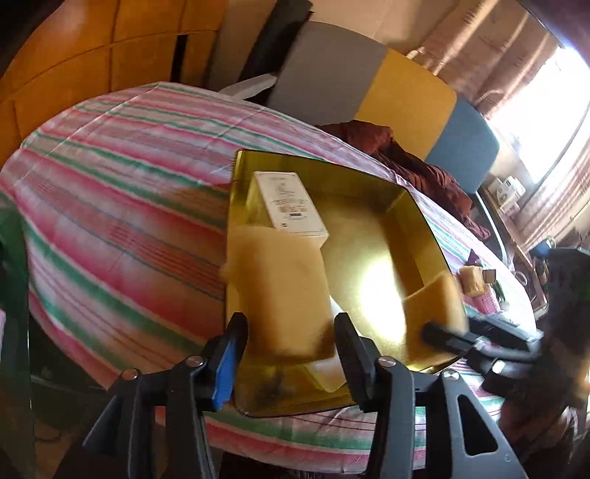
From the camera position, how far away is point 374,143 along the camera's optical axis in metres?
0.54

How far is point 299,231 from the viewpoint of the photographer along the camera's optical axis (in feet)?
0.66

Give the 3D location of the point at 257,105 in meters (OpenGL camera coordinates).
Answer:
(-0.078, 0.370, -0.462)

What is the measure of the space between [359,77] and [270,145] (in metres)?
0.71

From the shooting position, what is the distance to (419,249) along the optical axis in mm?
304

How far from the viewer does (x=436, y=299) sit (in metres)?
0.16

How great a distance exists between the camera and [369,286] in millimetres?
262

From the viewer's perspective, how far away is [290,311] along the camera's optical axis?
111 mm

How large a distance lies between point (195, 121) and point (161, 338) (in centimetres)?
39.4

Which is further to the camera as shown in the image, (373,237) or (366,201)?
(366,201)

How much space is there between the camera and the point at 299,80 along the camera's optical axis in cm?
75.1

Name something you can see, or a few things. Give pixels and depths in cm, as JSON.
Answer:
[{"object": "white printed box", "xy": [291, 203], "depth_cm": 22.1}, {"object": "blurred yellow sponge", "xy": [284, 291], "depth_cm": 11.6}, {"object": "gold tray", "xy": [413, 206], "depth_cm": 31.5}]

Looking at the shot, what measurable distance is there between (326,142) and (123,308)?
0.46m

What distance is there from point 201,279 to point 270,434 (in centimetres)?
15.5

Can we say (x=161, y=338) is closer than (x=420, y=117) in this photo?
Yes

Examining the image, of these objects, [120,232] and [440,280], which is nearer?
[440,280]

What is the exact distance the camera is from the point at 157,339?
0.16m

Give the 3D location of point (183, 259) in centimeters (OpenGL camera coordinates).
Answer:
(-10.6, -0.2, -21.0)
